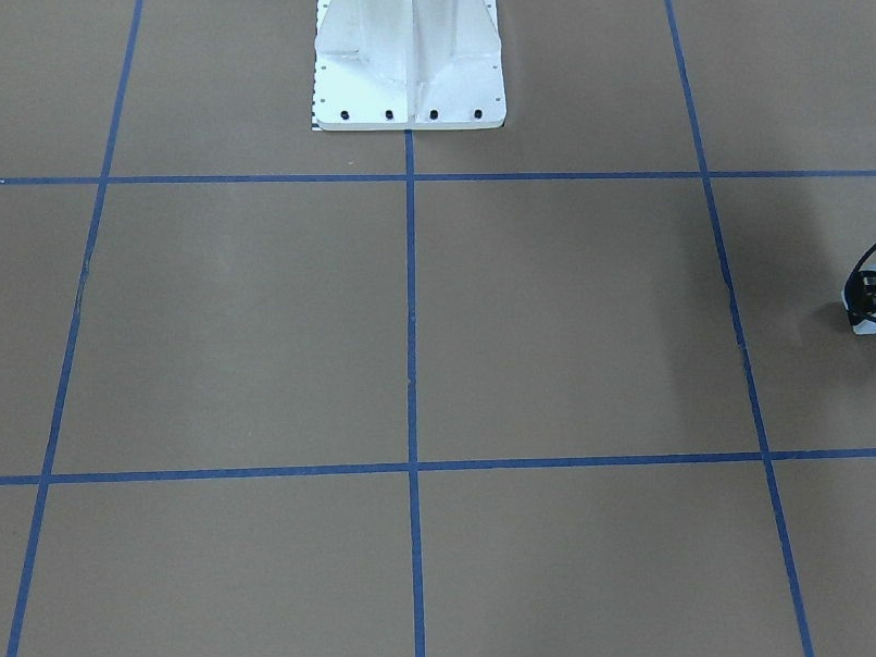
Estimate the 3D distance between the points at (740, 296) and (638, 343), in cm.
15.5
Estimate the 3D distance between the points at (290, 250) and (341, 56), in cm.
31.7
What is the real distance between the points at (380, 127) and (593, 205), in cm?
30.7
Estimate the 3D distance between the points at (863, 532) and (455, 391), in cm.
47.8
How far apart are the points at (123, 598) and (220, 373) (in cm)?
26.1
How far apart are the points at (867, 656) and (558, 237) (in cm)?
58.7
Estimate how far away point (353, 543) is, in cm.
79.9
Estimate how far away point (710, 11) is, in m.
1.15
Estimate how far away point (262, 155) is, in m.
1.01
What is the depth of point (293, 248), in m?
0.94
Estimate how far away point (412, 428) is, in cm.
85.2
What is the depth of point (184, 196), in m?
0.97
